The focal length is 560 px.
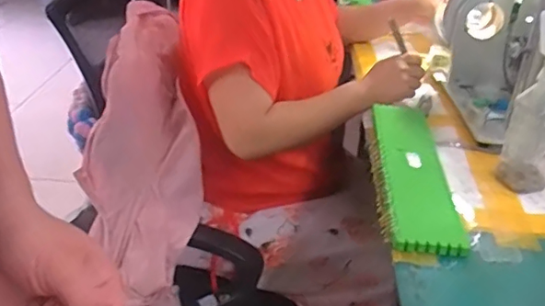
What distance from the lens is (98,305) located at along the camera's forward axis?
1.208 feet

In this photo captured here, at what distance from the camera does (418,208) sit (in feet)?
2.096

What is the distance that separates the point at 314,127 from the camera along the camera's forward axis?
2.925ft

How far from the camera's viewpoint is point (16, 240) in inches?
14.19

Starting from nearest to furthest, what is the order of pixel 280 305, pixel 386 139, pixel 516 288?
pixel 516 288 < pixel 386 139 < pixel 280 305

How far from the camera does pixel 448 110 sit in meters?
0.922

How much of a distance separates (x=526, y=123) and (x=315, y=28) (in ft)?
1.322

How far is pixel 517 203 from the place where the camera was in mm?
681

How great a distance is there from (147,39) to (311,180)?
15.42 inches

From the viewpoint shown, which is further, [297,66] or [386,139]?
[297,66]

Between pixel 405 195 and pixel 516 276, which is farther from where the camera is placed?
pixel 405 195

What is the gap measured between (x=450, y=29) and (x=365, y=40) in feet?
1.017

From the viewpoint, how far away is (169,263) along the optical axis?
87.2 cm

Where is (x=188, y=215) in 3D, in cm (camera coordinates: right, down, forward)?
(-13.5, 10.1, 90.8)

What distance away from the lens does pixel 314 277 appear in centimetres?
96.9

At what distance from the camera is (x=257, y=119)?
0.856 m

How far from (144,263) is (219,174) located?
18.9 cm

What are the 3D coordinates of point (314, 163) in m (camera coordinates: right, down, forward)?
(0.076, 0.018, 1.003)

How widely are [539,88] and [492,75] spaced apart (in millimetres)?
287

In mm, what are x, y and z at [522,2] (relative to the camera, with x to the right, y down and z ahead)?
(402, -243, 874)

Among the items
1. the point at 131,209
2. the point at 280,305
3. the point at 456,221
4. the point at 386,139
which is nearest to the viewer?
the point at 456,221

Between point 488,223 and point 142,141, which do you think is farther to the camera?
point 142,141

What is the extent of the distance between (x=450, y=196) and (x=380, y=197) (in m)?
0.089
